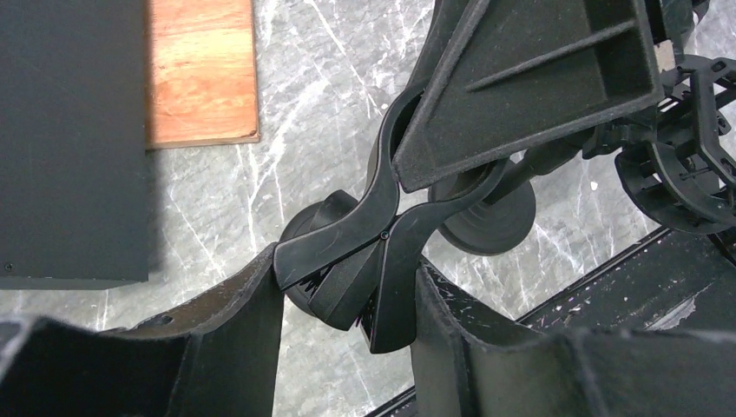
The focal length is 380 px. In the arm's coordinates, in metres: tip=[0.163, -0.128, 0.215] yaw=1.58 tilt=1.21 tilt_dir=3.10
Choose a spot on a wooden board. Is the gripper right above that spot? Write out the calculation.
Wooden board: at (203, 104)
Going straight down, the gripper lands at: (351, 254)
Offset right in the image ~ -0.134 m
Offset up in the image ~ 0.182 m
Image right, in the arm's axes = (cos(yaw), sin(yaw)) = (cos(1.58), sin(1.58)) = (-0.009, 1.000)
Image up, in the arm's axes = (-sin(yaw), cos(yaw)) = (-1.000, -0.009)
Move = offset right * image right + offset up * image up = -0.134 * (-0.009, 1.000) + 0.182 * (-1.000, -0.009) = (-0.181, -0.136) m
Goal = tip + move = (0.163, -0.128) + (-0.181, -0.136) = (-0.018, -0.264) m
Length of the move = sqrt((-0.181)**2 + (-0.136)**2) = 0.226 m
Lined up (within 0.02 m)? 0.226 >= 0.02, so no
